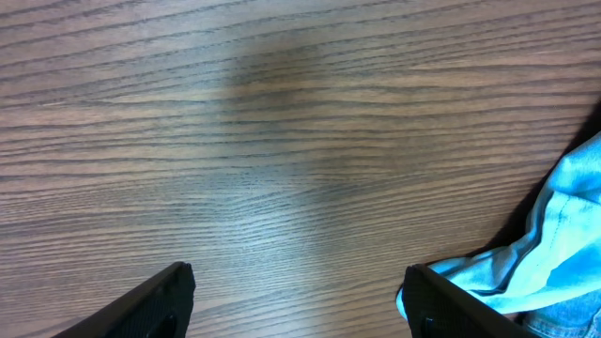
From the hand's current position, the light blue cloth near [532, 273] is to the right.
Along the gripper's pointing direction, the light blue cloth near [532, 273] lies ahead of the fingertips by 91 mm.
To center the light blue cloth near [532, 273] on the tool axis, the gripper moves 165 mm to the right and 84 mm down.
